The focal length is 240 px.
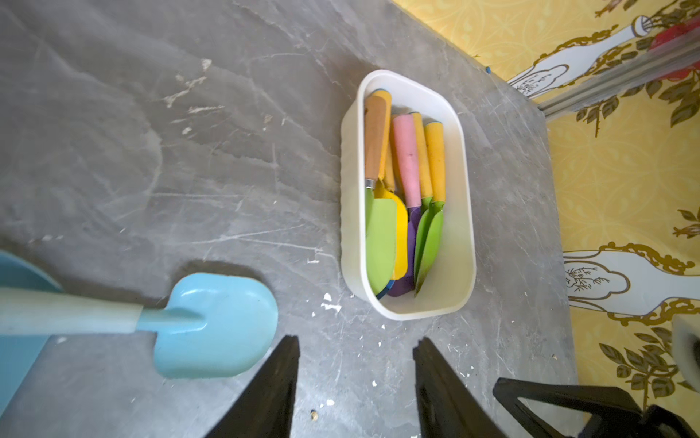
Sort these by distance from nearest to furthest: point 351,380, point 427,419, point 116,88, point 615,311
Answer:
point 427,419
point 116,88
point 351,380
point 615,311

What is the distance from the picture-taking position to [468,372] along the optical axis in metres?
0.351

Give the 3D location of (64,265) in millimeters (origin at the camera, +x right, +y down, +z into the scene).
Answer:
(-200, 34, 169)

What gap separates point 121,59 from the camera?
203 mm

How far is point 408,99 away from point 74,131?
1.035 ft

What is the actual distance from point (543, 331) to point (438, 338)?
0.293 m

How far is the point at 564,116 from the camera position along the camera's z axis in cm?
65.4

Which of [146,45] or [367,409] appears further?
[367,409]

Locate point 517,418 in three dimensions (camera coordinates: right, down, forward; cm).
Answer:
(12.2, 14.1, 17.8)

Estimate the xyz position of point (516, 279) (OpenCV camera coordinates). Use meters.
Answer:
(0.306, 0.116, 0.451)

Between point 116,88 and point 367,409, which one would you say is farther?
point 367,409

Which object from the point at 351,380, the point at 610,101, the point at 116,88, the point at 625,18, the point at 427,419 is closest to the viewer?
the point at 427,419

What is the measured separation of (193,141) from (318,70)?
6.53 inches

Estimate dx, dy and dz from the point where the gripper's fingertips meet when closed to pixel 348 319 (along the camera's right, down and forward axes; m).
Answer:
(-0.003, 0.060, 0.174)

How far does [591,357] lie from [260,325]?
0.742m

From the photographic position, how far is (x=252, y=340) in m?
0.217

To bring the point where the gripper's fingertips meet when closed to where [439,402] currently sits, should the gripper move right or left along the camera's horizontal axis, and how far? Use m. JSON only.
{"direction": "right", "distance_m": 0.025}

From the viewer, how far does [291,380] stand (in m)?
0.086

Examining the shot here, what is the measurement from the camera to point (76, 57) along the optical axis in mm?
188

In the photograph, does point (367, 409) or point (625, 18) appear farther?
point (625, 18)

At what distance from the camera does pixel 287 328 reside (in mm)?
237

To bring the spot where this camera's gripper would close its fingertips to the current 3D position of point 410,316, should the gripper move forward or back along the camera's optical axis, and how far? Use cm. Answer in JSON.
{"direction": "forward", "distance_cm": 13.5}

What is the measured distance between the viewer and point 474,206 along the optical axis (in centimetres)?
42.2

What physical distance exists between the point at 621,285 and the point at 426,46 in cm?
62.9

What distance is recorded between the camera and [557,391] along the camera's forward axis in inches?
6.53

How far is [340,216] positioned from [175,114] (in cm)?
17.8

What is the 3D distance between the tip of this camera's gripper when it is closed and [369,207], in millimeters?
153
